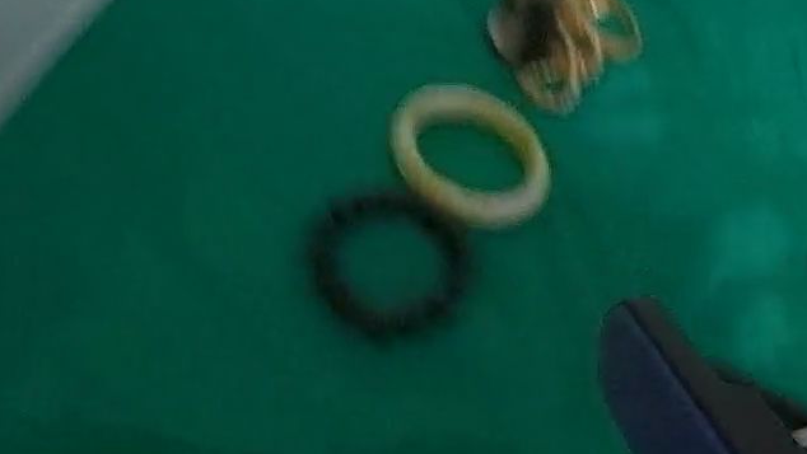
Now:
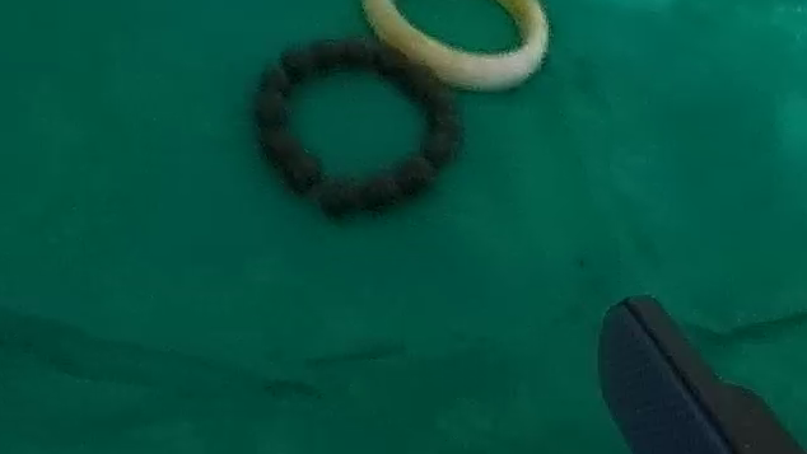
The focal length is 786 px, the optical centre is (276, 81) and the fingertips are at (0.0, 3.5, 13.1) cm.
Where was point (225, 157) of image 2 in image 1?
[285, 295]
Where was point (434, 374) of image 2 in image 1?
out of view
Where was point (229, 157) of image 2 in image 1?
[287, 296]
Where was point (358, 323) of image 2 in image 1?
[397, 427]
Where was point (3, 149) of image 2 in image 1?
[100, 294]
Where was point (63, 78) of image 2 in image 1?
[145, 230]
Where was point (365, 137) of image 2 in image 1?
[398, 272]
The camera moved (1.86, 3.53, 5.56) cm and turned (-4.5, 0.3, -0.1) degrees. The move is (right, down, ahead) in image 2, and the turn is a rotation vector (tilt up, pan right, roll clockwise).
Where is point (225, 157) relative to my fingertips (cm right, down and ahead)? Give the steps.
In image 1: (285, 295)
Lens distortion: too large to triangulate
Estimated depth ≈ 24.6 cm
Right of the camera = (x - centre x) × depth / focal length = (225 - 276) × 24.6 / 786 = -1.6 cm
Down from the camera = (y - centre y) × depth / focal length = (157 - 81) × 24.6 / 786 = 2.4 cm
Offset = (right, down, depth) - fingertips = (-1.6, 2.4, 24.6) - (0.0, 3.5, 13.1) = (-1.6, -1.1, 11.5) cm
If I closed now, would that point be between the fingertips? no
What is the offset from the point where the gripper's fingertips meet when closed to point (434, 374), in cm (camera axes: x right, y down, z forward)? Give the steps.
In image 1: out of view, so can't triangulate
Estimated depth ≈ 20.5 cm
Right of the camera ≈ 4.4 cm
Down from the camera ≈ 8.2 cm
Offset = (right, down, depth) - fingertips = (4.4, 8.2, 20.5) - (0.0, 3.5, 13.1) = (4.4, 4.7, 7.4) cm
If I closed now, would that point be between the fingertips? no
